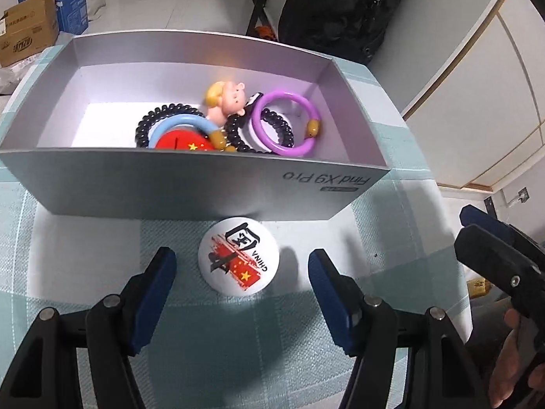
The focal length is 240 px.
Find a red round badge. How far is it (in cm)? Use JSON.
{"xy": [177, 139], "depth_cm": 13.1}
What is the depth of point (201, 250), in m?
0.124
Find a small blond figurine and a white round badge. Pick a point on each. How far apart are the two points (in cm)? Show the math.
Small blond figurine: pixel (225, 99), depth ≈ 14.6 cm
White round badge: pixel (237, 252), depth ≈ 12.1 cm
Gap in the image plane ≈ 9.1 cm
Depth gap = 14.6 − 12.1 = 2.5 cm
Straight-line distance = √(gap in the image plane² + depth gap²) = √(9.1² + 2.5²) = 9.4 cm
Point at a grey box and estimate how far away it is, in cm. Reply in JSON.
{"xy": [131, 183], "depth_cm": 9.2}
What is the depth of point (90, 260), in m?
0.108
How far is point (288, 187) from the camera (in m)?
0.106
